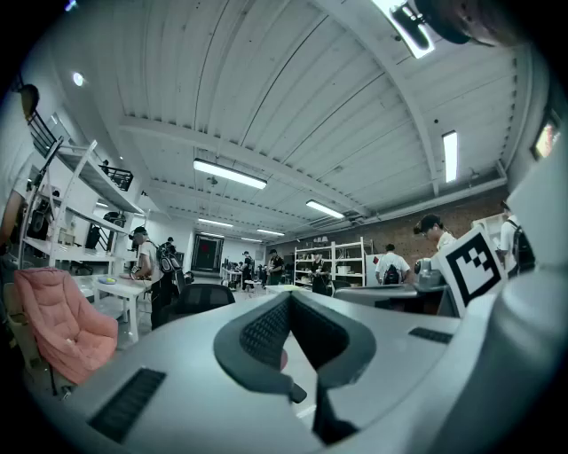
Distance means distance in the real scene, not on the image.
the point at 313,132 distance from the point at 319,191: 1.26m
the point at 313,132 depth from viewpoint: 1.63m
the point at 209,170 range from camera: 1.89m
